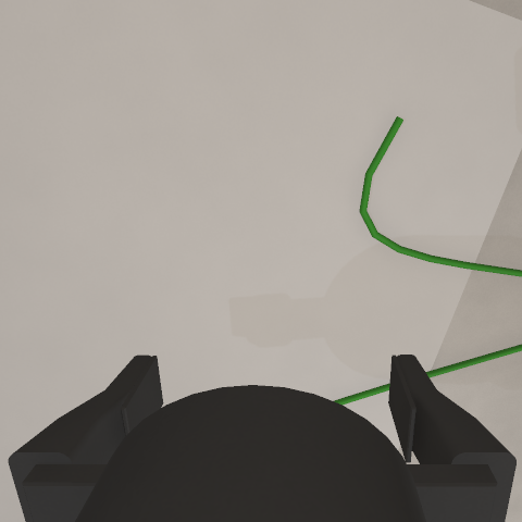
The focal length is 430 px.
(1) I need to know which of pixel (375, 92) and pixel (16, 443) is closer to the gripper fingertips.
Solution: Between pixel (16, 443) and pixel (375, 92), the end-of-arm tool is nearest to pixel (375, 92).
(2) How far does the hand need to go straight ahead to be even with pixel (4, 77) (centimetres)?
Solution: The remaining forward travel before the fingers are even with pixel (4, 77) is 3.7cm.
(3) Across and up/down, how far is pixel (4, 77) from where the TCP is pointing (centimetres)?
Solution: Pointing the fingers straight at pixel (4, 77) calls for a shift of 9.3cm left and 9.5cm up.
